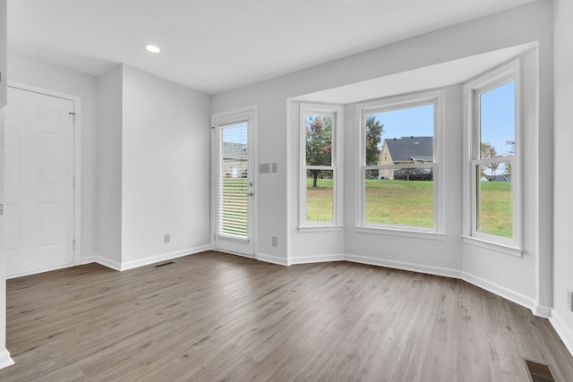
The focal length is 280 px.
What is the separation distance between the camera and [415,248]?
3.63m

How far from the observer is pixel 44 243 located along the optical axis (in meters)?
3.56

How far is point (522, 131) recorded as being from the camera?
2617mm

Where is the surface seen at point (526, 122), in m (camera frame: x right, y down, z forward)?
(2.18, -0.63, 2.59)

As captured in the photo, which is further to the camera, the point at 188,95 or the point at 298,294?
the point at 188,95

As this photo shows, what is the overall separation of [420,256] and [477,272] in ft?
2.06

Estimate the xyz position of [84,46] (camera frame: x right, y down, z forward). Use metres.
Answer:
(-2.25, -1.61, 3.18)

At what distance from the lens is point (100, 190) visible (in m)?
3.95

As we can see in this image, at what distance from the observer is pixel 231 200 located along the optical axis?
4641mm

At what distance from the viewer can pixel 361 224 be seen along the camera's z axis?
160 inches

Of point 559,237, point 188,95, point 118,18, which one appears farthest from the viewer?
point 188,95

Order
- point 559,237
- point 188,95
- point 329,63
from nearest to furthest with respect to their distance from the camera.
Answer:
point 559,237 < point 329,63 < point 188,95

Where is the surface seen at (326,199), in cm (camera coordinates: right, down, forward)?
(59, 12, 419)

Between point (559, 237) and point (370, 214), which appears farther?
point (370, 214)

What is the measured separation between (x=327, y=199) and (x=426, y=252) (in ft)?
4.80

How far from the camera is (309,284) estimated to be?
315cm

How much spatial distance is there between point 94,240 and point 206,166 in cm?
192

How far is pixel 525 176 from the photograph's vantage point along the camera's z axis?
2588 millimetres

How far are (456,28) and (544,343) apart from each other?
9.02 feet

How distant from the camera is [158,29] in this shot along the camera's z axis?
285 centimetres

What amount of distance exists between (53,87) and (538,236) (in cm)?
552

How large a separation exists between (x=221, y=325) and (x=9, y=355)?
4.21ft

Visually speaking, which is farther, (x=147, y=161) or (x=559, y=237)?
(x=147, y=161)
